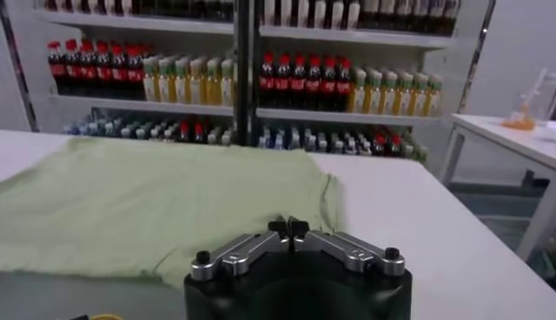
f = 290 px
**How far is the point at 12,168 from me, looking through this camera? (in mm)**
About 520 mm from the camera.

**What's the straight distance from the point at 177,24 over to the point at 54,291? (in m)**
Somewhere around 1.200 m.

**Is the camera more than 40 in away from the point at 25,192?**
no

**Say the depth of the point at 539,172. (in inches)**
31.4 in or so.

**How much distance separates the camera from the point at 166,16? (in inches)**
Somewhere near 50.0 in.

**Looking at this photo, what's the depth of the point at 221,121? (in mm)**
I'd estimate 1563 mm.

